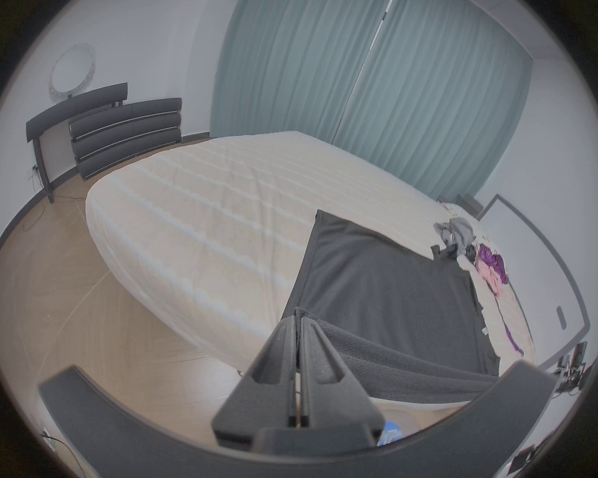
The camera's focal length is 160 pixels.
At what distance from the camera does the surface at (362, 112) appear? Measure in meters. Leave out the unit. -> 1.218
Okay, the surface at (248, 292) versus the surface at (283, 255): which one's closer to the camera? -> surface at (248, 292)
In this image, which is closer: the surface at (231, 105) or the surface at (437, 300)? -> surface at (437, 300)
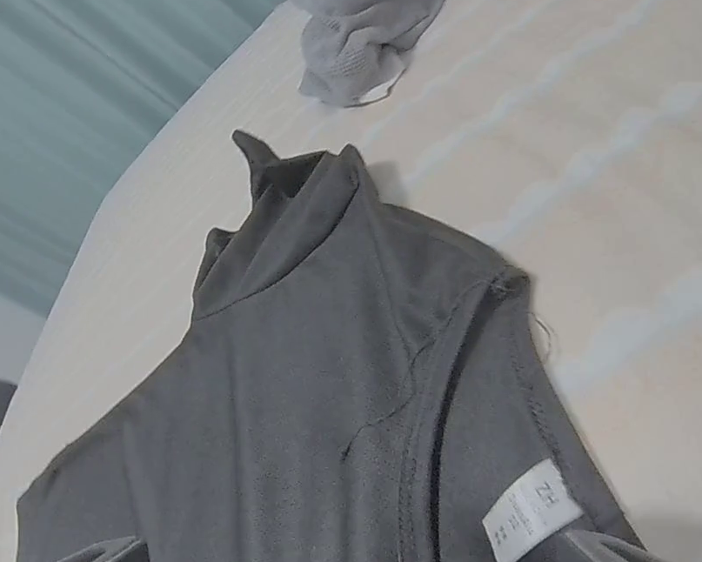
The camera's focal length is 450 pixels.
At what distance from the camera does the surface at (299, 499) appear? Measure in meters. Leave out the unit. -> 0.180
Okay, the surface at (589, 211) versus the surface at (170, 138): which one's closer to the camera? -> surface at (589, 211)
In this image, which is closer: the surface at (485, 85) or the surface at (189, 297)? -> surface at (485, 85)
